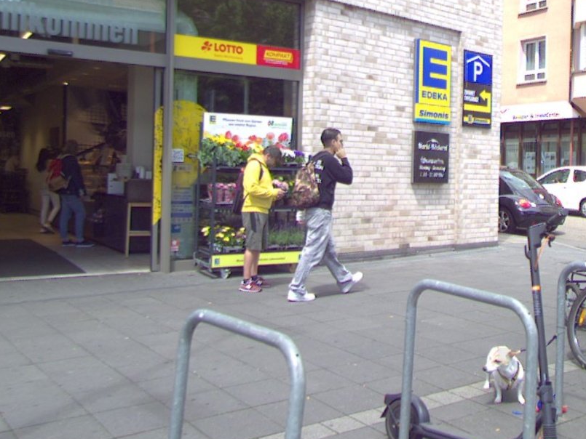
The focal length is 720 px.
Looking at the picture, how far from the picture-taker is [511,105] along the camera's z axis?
27.9m

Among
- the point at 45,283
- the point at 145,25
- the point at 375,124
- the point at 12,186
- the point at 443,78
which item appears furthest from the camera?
the point at 12,186

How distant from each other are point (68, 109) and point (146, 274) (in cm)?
870

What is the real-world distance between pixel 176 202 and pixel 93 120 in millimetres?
8150

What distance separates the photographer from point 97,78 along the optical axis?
1524 centimetres

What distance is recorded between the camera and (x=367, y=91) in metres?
10.6

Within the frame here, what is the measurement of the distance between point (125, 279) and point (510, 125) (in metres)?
23.9

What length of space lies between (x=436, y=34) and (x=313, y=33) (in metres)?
2.55

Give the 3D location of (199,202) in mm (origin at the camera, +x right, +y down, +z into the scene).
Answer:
(-1167, -221, 9460)

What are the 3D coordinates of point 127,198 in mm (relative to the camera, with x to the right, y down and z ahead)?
(-2359, -306, 10840)

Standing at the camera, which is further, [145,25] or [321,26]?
[321,26]

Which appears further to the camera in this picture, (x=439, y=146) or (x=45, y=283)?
(x=439, y=146)

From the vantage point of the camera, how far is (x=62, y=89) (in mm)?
16862

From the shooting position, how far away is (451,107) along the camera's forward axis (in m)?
11.7

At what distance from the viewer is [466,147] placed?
1198 centimetres

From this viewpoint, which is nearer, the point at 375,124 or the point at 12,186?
the point at 375,124

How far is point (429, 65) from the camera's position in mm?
11167

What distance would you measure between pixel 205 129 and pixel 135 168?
232cm

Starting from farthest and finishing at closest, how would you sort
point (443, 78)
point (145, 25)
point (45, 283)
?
point (443, 78)
point (145, 25)
point (45, 283)

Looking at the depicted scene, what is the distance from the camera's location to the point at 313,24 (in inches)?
391

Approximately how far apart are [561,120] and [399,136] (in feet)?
59.3

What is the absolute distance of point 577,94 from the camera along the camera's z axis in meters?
24.2

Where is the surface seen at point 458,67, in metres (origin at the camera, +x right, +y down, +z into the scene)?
(2.79, -2.45, 11.79)
